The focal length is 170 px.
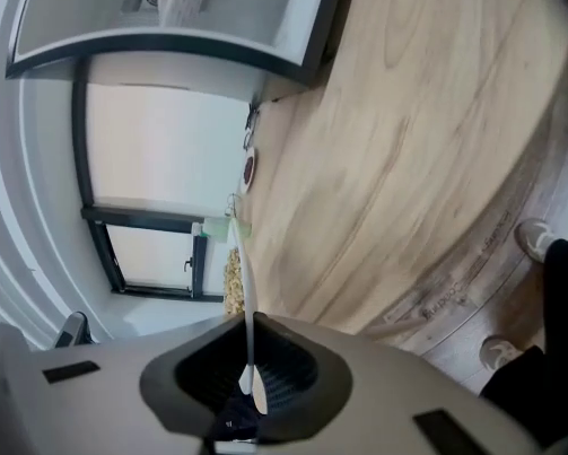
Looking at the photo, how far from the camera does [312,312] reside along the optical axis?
18.5cm

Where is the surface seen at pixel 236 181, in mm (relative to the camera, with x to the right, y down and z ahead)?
(-297, -299, 1036)

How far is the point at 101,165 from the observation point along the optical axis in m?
0.656

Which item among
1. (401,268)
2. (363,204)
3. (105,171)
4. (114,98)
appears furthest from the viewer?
(105,171)

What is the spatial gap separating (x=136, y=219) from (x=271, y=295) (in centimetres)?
112.3

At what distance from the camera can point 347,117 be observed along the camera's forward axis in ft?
0.537

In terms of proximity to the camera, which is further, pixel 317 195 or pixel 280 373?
pixel 317 195

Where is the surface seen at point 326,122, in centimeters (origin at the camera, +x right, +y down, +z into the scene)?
(5.7, -13.0, 19.6)

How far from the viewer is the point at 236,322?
90 mm

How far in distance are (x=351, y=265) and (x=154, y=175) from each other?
1.146 m

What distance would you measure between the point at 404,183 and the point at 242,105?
970mm

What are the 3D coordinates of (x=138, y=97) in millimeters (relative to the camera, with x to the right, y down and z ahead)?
(-730, -705, 564)

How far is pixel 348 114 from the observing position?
163mm

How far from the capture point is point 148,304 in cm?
123.0

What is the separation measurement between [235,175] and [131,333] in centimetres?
196.8

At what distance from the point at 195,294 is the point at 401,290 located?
1.778 metres

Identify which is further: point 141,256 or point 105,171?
point 141,256

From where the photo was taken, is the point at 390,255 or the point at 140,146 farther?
the point at 140,146

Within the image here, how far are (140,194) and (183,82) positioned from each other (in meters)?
0.955

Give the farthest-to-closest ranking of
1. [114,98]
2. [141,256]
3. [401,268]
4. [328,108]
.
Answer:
1. [141,256]
2. [114,98]
3. [328,108]
4. [401,268]

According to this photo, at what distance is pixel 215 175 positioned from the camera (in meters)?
0.969

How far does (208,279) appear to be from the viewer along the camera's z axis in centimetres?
143.4

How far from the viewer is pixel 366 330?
12.2cm
